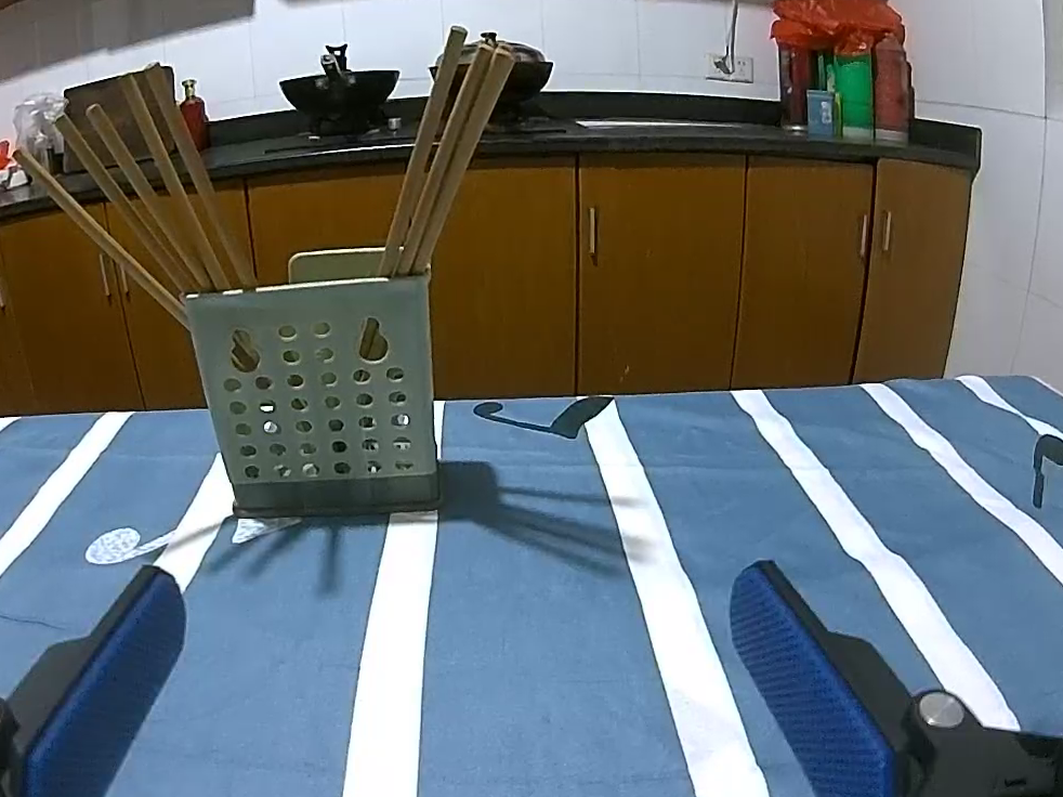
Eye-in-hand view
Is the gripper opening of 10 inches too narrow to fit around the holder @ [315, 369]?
no
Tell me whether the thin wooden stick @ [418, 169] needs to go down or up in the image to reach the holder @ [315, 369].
down
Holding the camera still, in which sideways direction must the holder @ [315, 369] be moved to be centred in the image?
right
